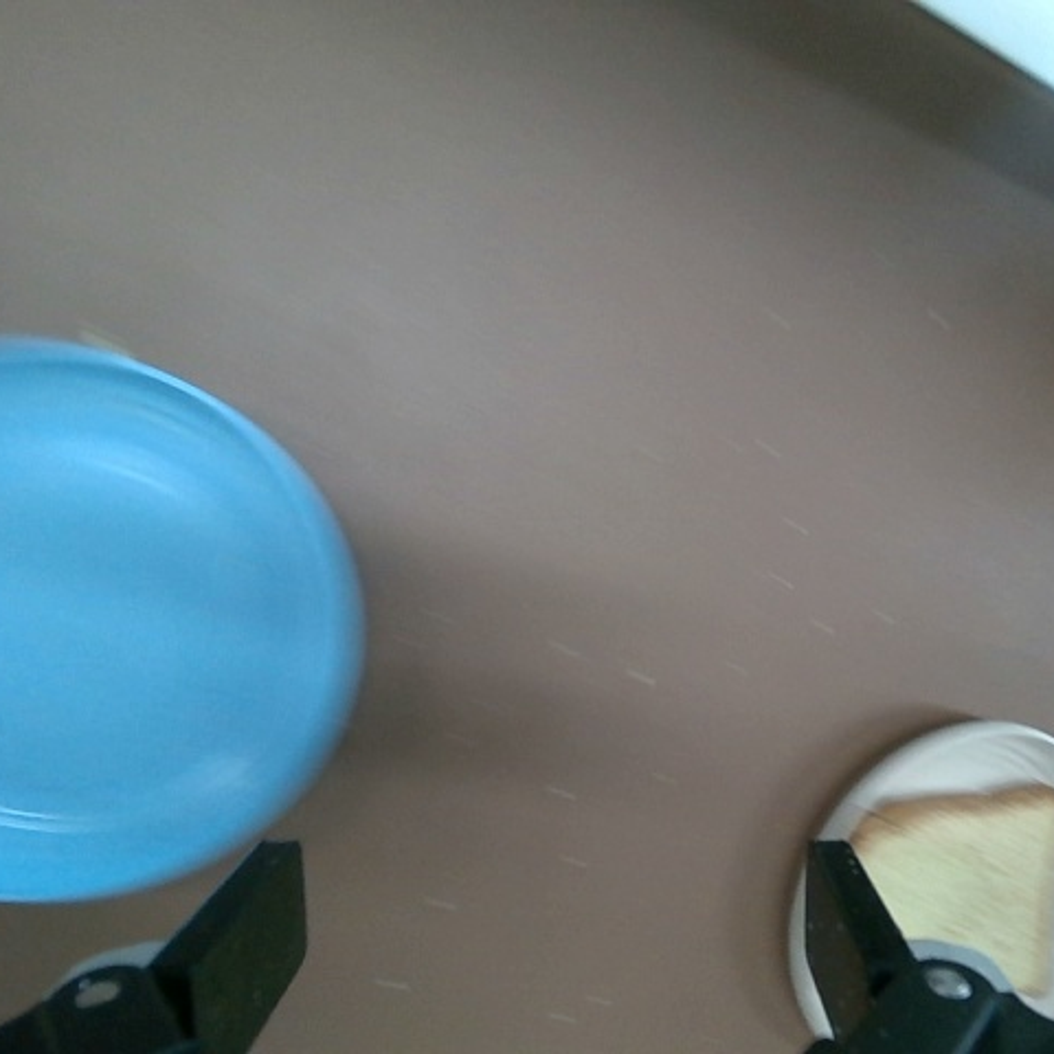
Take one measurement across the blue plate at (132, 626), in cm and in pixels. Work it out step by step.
Physical size ≈ 19.7 cm
Edges: (132, 361), (132, 888)
Size in the image = 888 - 361 = 527 px
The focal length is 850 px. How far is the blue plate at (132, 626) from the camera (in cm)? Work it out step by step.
Depth = focal length * physical size / size in the image = 850 * 19.7 / 527 = 31.8 cm
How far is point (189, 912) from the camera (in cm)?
34.8
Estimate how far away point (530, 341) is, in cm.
36.0
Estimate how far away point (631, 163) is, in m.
0.36
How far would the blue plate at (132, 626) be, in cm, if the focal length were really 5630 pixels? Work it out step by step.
Depth = focal length * physical size / size in the image = 5630 * 19.7 / 527 = 210.5 cm
